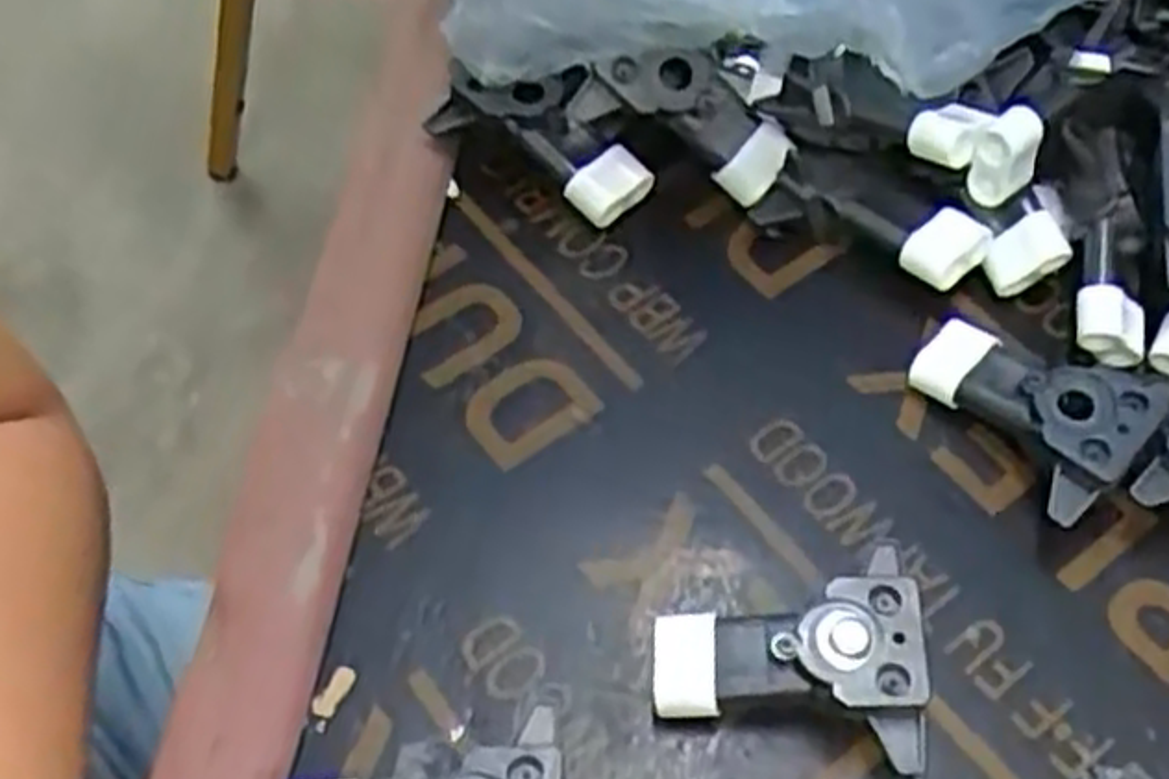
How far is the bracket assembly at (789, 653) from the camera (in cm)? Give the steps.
Edge pixels: (653, 660), (927, 660)
Physical span: about 6.8 cm
Apparent span = 927 - 653 = 274 px
Focal length: about 1230 px
Distance from the camera = focal length * physical span / apparent span = 1230 * 6.8 / 274 = 30.5 cm
